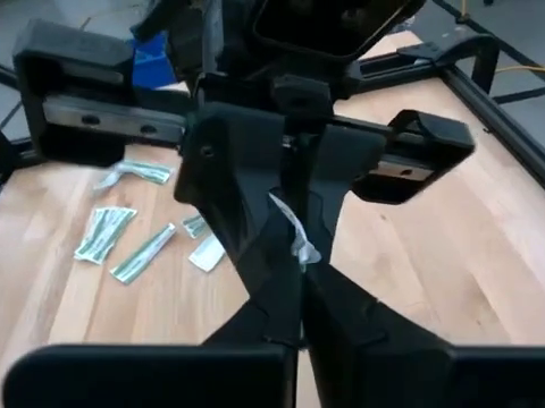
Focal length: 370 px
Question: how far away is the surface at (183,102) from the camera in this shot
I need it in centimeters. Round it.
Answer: 15 centimeters

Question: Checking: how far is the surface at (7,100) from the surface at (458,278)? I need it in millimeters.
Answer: 3794 millimeters

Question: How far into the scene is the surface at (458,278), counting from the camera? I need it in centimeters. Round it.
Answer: 34 centimeters

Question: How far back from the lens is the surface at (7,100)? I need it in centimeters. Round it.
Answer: 307 centimeters

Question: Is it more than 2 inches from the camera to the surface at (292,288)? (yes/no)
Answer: yes

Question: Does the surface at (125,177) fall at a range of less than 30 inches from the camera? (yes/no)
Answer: yes

